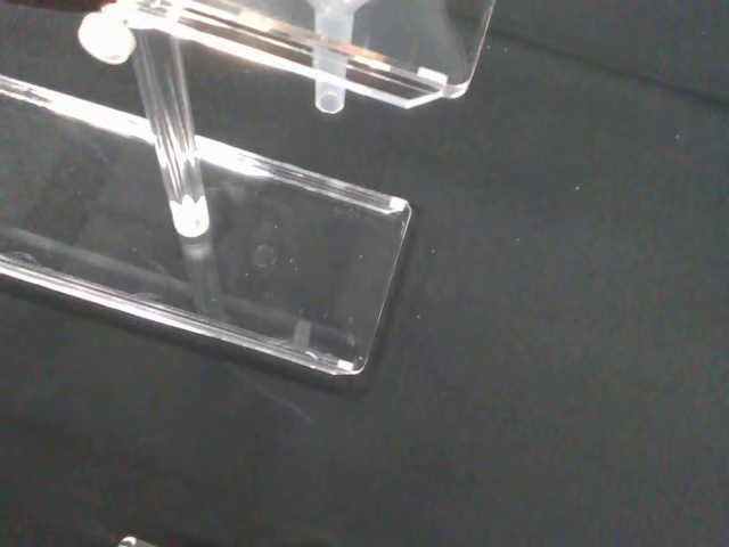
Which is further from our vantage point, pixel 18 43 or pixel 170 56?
pixel 18 43

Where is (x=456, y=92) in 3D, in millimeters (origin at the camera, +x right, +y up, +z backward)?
(20, 41, -157)

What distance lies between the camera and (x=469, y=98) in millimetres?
400

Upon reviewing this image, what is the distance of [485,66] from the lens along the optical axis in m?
0.412

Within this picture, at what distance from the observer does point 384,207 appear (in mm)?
360

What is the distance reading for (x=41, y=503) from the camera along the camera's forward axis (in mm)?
280

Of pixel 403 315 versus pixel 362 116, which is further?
pixel 362 116

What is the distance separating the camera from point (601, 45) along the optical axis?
432mm

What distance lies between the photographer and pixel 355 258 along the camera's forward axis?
0.345 m

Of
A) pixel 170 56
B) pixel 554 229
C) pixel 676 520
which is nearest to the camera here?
pixel 170 56

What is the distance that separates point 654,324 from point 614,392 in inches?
1.78

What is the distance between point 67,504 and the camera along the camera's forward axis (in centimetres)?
28.1

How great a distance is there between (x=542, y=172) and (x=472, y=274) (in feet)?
0.257

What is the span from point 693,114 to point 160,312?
0.324 m

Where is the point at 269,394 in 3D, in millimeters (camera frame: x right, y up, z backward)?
(-44, -54, -311)

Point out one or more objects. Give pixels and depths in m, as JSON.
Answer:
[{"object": "top plate", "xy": [387, 63], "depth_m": 0.159}]

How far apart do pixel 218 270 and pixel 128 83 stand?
0.399 ft

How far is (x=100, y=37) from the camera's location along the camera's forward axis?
0.189 meters
